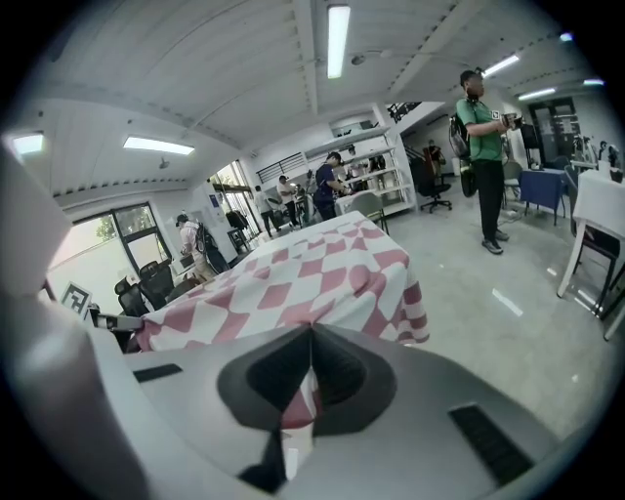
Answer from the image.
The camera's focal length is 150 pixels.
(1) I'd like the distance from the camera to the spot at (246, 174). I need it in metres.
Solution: The depth is 5.577 m.
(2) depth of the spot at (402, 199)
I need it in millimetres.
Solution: Approximately 3179 mm.
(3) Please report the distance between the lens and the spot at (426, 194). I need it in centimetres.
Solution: The camera is 241.0 cm from the spot at (426, 194).
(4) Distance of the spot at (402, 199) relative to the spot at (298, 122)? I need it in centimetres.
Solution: Around 306.5 cm.
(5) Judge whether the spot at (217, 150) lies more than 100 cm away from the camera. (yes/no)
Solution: Yes.
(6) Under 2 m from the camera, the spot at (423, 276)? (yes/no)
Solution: Yes.
